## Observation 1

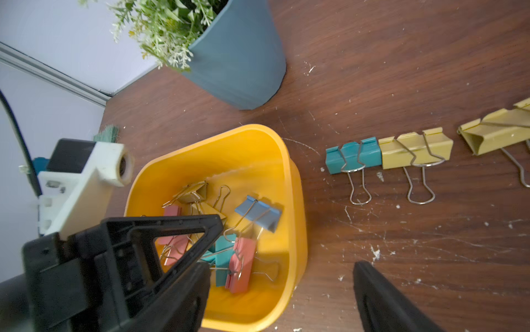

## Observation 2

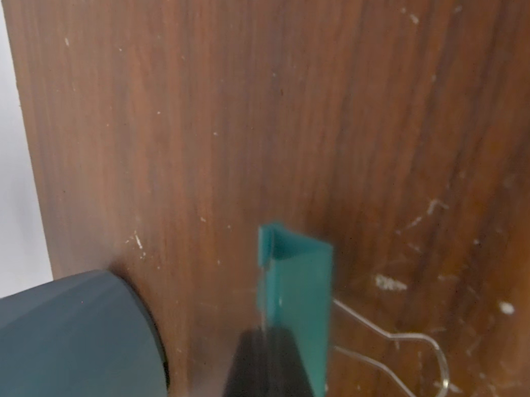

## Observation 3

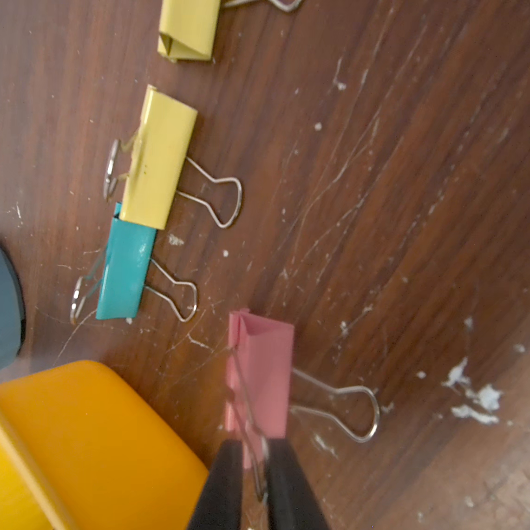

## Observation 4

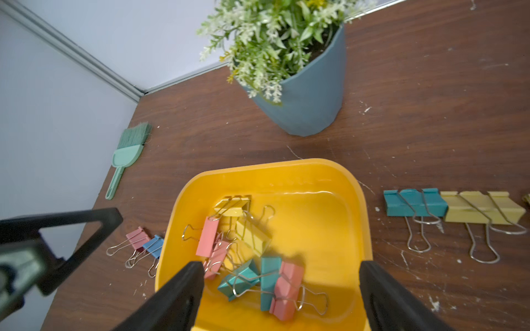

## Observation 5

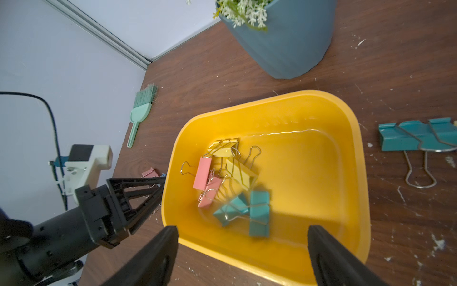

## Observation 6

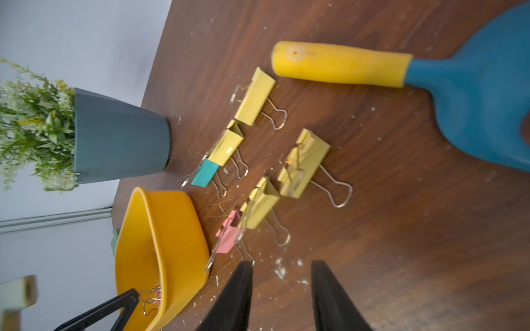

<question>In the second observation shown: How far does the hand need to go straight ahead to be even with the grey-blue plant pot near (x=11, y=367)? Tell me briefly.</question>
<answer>Approx. 1.7 in.</answer>
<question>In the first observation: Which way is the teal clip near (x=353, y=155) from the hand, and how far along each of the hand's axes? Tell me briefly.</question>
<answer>That's 3.1 in right, 0.6 in up and 4.3 in forward.</answer>
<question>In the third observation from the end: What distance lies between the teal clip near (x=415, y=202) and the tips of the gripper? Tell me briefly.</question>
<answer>7.1 in, roughly.</answer>
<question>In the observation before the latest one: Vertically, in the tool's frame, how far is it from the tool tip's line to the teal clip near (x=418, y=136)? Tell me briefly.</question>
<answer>Nudge it 1.1 in up.</answer>
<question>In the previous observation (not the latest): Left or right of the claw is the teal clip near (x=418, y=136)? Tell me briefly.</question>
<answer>I'd say right.</answer>
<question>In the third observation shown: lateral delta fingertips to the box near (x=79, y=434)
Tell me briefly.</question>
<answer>2.8 in left, approximately.</answer>
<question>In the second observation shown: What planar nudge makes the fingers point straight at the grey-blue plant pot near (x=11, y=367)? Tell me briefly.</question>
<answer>Correction is 4.6 in left and 2.8 in down.</answer>
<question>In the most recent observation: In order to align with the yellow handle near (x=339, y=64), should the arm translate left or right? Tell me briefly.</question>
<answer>Right.</answer>
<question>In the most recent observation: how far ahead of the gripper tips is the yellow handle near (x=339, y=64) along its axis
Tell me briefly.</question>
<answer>Roughly 3.1 in.</answer>
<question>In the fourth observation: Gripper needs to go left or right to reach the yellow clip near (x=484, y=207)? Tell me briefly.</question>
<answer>Right, as far as I can tell.</answer>
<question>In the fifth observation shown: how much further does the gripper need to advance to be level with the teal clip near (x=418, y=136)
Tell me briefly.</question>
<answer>2.9 in or so.</answer>
